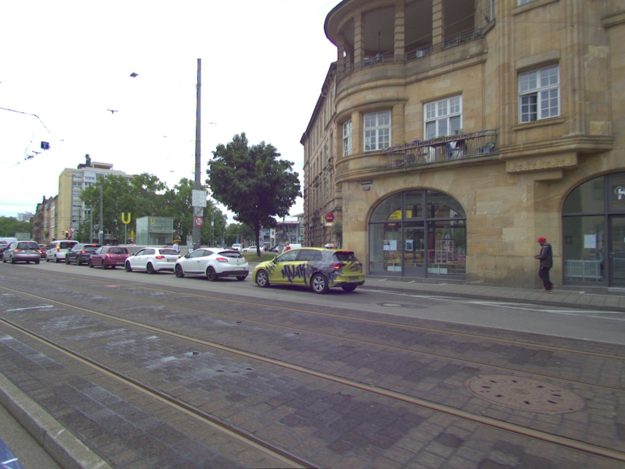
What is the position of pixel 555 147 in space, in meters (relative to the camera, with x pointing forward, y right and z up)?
(13.10, 7.81, 2.71)

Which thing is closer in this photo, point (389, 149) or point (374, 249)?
point (389, 149)

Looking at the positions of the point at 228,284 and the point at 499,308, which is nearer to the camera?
the point at 499,308

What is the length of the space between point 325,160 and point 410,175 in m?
22.6

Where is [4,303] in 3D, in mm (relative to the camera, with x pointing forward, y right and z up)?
(8815, -7341, -1589)

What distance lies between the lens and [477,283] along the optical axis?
14806mm

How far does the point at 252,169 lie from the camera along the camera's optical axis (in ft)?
119

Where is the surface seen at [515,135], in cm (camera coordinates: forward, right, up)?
(1388, 694, 329)

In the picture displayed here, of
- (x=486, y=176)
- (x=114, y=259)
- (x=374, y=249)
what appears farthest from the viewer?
(x=114, y=259)

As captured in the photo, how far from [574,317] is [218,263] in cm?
1194

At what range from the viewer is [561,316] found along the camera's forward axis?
8807 millimetres

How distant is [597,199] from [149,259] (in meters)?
20.9

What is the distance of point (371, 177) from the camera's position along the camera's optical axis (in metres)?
17.5

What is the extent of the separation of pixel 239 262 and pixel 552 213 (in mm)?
11639

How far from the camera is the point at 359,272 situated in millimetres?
12552

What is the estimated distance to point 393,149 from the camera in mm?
16488

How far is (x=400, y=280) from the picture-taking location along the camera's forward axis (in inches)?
653

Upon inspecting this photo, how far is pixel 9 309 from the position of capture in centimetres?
796

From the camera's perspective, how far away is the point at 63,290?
11.5 m

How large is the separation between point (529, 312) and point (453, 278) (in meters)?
6.51

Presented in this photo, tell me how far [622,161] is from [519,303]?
19.2 feet

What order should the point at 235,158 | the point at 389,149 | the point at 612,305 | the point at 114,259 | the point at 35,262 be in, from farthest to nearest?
the point at 235,158 → the point at 35,262 → the point at 114,259 → the point at 389,149 → the point at 612,305

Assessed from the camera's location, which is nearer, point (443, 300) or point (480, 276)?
point (443, 300)
